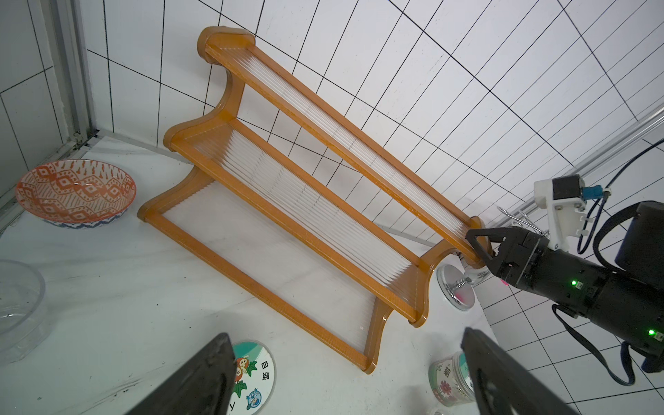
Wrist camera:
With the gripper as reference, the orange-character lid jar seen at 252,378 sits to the left.
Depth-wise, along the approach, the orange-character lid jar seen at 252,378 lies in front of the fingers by 10.5 cm.
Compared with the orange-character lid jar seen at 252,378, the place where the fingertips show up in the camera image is higher.
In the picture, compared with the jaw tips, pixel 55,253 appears higher.
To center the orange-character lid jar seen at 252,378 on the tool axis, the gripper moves 11.2 cm left and 21.5 cm down.
